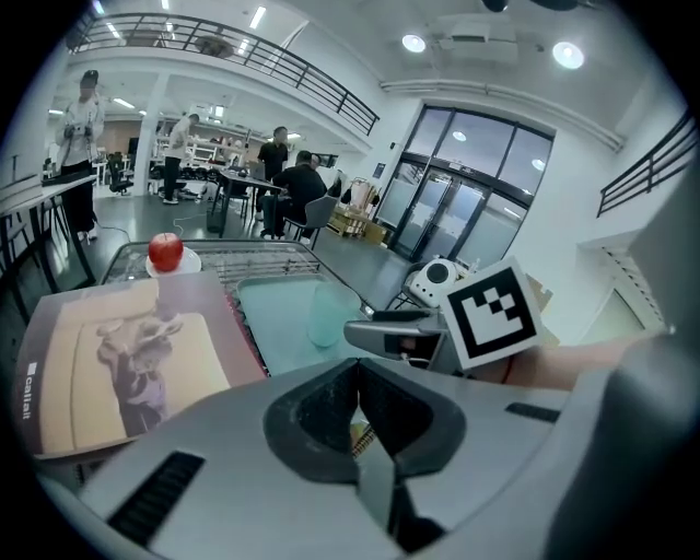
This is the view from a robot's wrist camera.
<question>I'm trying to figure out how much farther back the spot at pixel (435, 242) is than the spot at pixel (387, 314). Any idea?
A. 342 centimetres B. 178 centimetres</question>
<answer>A</answer>
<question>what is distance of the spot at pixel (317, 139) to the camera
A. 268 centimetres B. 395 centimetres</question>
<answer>B</answer>
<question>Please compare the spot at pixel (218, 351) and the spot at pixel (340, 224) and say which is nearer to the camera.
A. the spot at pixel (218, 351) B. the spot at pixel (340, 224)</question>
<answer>A</answer>
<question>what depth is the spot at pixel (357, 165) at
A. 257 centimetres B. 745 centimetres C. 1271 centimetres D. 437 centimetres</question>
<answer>D</answer>
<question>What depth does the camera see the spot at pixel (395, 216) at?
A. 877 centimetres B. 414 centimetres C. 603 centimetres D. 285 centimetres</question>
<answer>B</answer>
